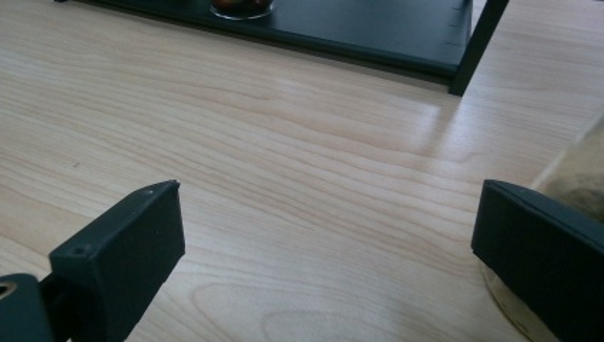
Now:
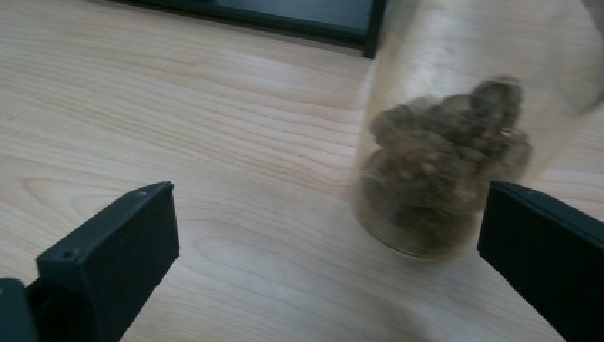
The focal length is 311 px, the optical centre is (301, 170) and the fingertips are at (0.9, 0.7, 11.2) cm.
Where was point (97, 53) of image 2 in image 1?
[159, 84]
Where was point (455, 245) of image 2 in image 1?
out of view
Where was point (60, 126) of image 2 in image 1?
[131, 176]
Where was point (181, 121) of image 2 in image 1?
[266, 173]
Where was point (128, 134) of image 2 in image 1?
[209, 189]
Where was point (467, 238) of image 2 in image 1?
out of view
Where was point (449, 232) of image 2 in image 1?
out of view
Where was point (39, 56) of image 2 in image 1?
[98, 87]
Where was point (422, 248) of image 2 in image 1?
out of view
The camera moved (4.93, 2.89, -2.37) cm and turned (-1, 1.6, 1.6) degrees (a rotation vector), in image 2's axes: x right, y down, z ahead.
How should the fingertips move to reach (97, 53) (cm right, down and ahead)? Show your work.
Same point in image 1: (159, 84)
Lens distortion: small
Without the rotation = (159, 84) rotated by (1, -1.6, -1.6) degrees = (145, 81)
Parallax in x = 145 - 97 = 48 px
Pixels from centre = 145 - 301 = -156 px
Depth = (focal length * move right - pixels from centre * move ahead) / parallax = (311 * 4.93 - (-156) * (-2.37)) / 48 = (1533.23 - 369.72) / 48 = 1163.51 / 48 = 24.2 cm
Right of the camera ≈ -16.1 cm
Down from the camera ≈ -9.2 cm
Offset = (right, down, depth) - fingertips = (-16.1, -9.2, 24.2) - (0.9, 0.7, 11.2) = (-17.0, -9.9, 13.0) cm
Between the fingers? no
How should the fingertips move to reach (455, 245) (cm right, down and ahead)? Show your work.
Same point in image 1: out of view, so can't triangulate
Estimated depth ≈ 12.5 cm
Right of the camera = (x - centre x) * depth / focal length = (455 - 301) * 12.5 / 311 = 6.2 cm
Down from the camera = (y - centre y) * depth / focal length = (245 - 170) * 12.5 / 311 = 3.0 cm
Offset = (right, down, depth) - fingertips = (6.2, 3.0, 12.5) - (0.9, 0.7, 11.2) = (5.3, 2.3, 1.3) cm
Between the fingers? no
